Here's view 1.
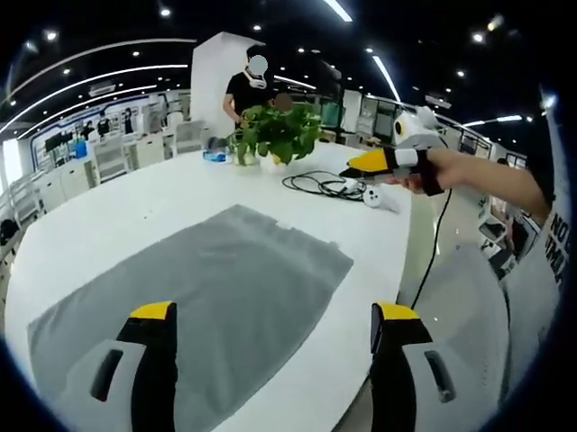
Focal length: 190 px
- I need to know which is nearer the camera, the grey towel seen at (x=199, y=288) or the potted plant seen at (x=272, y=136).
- the grey towel
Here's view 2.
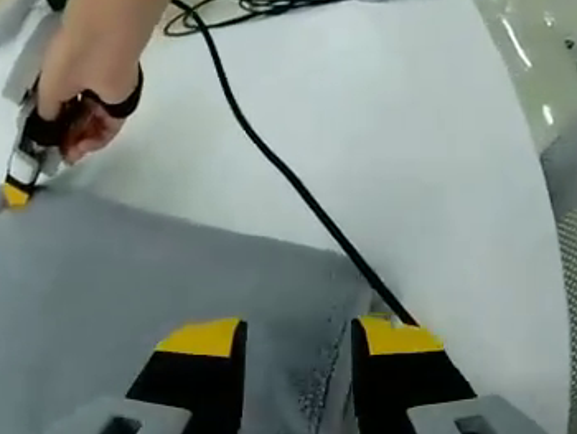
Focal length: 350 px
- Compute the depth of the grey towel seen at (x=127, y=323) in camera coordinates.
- around 177 mm
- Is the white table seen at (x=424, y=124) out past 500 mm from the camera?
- no
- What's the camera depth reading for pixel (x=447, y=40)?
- around 308 mm
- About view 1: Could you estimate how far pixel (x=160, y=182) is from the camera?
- around 653 mm
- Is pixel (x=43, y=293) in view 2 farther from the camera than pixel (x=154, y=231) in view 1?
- no
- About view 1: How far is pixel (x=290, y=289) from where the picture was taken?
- around 300 mm
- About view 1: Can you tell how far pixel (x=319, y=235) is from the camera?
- around 437 mm
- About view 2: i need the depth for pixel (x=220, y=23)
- around 431 mm
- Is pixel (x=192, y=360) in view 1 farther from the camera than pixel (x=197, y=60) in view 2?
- no
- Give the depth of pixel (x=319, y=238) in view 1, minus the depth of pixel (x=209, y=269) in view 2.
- 235 mm
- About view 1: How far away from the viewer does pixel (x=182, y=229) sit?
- around 408 mm
